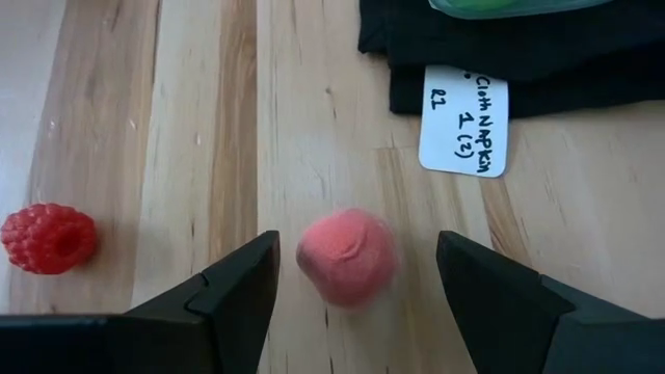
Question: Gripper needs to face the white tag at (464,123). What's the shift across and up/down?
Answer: right 4.4 cm, up 3.4 cm

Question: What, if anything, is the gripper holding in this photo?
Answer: The gripper does not appear to be holding anything, as its jaws are open with a gap on either side of a pinkish-red object.

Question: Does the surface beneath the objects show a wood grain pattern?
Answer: Yes, it does.

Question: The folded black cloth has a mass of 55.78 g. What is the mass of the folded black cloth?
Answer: 55.78 g

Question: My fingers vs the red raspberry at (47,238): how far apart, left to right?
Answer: left 10.1 cm

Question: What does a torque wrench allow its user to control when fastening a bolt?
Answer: The tightening torque applied

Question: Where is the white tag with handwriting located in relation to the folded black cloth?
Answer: The white tag is at the near edge of the folded black cloth.

